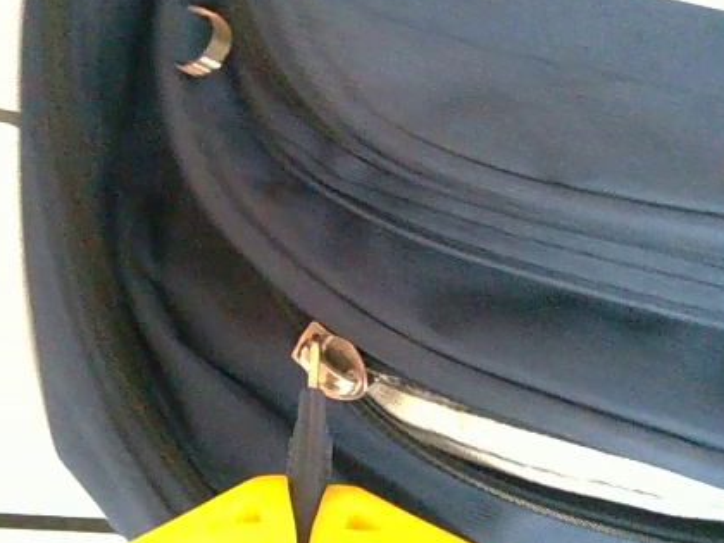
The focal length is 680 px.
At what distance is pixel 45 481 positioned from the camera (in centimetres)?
15.9

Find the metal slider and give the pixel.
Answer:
(330, 364)

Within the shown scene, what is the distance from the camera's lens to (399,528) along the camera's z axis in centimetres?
7.9

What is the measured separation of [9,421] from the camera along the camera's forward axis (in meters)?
0.158

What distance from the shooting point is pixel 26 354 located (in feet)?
0.531

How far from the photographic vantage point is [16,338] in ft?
0.530

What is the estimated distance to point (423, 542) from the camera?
0.076m

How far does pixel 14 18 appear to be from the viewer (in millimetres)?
173
